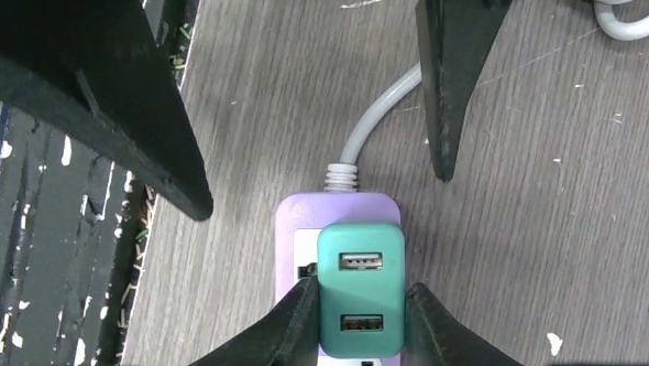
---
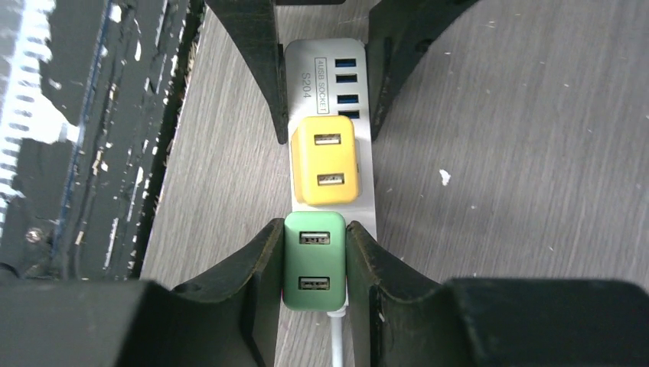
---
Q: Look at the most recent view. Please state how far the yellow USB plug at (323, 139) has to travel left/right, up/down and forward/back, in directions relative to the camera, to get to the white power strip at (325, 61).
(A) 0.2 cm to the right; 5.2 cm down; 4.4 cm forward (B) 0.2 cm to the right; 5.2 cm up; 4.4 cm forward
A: (B)
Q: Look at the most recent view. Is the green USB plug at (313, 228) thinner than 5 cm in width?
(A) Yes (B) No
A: (A)
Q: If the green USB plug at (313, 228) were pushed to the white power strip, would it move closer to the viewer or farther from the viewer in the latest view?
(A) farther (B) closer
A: (A)
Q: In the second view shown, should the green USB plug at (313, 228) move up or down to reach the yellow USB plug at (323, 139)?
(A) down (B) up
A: (B)
